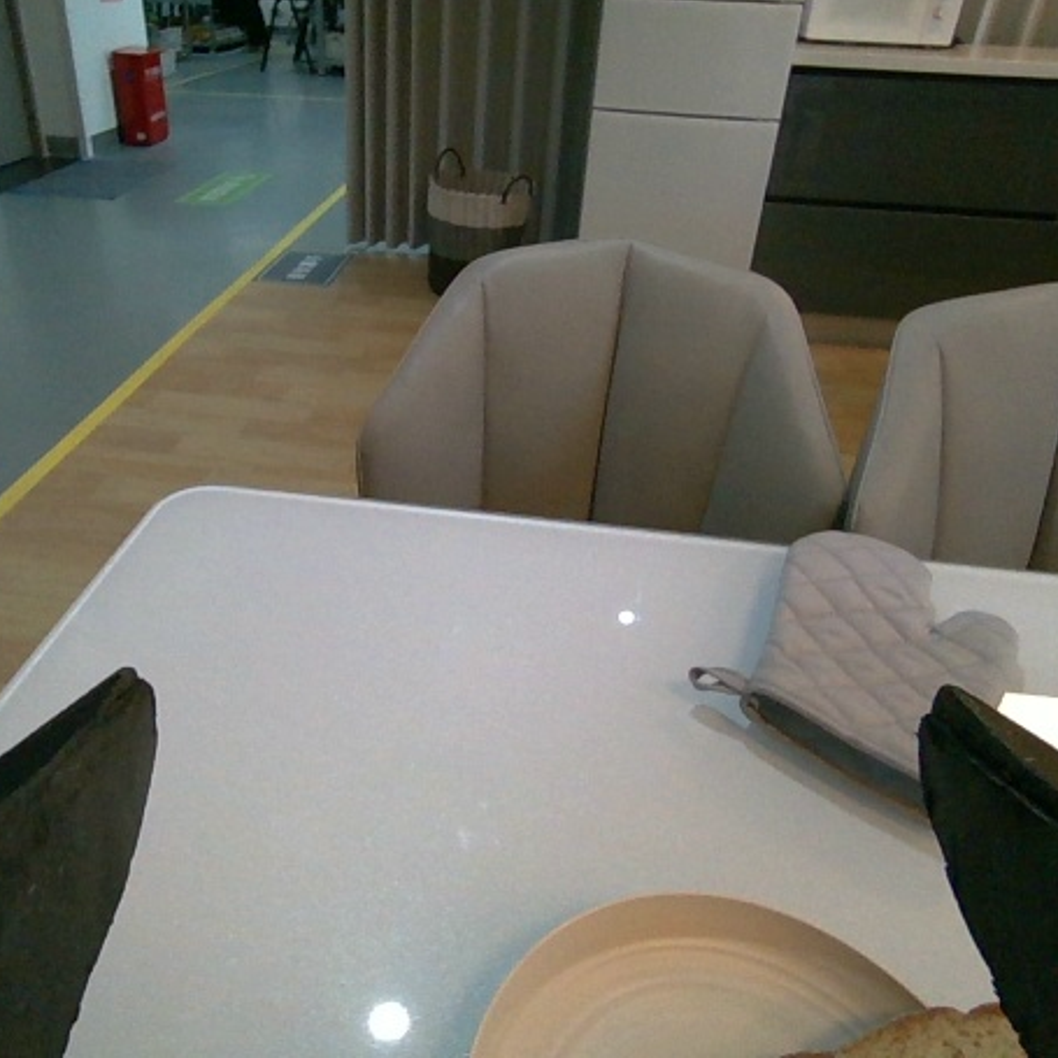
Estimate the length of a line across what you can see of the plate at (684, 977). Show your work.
Real size ≈ 17.3 cm
Opposite edges: (508, 975), (891, 975)
Size in the image = 891 - 508 = 383 px
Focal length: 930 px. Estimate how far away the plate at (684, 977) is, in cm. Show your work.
Distance = focal length · real size / size in the image = 930 · 17.3 / 383 = 42.0 cm
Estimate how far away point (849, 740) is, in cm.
53.1
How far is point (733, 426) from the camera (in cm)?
86.3
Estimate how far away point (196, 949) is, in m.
0.45
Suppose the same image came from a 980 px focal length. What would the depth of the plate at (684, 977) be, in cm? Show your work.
Distance = focal length · real size / size in the image = 980 · 17.3 / 383 = 44.3 cm
